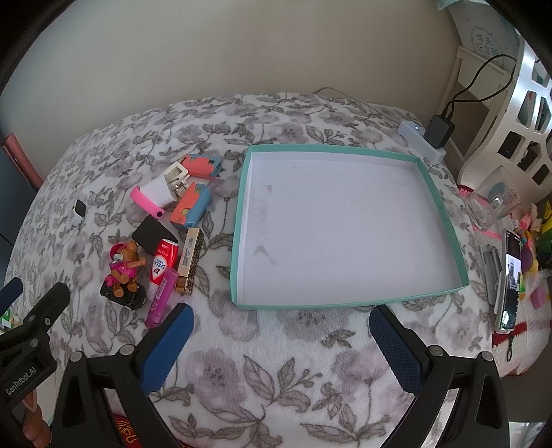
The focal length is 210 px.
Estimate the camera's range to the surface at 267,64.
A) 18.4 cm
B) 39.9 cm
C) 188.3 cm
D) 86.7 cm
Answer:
B
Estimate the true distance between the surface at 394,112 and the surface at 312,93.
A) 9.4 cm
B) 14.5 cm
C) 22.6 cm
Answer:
C
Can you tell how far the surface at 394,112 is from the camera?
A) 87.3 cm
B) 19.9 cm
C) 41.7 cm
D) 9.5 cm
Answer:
C
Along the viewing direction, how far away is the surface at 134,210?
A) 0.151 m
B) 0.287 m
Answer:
B
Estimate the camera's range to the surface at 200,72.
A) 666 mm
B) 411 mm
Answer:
B
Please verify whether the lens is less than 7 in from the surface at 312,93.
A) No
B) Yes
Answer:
A
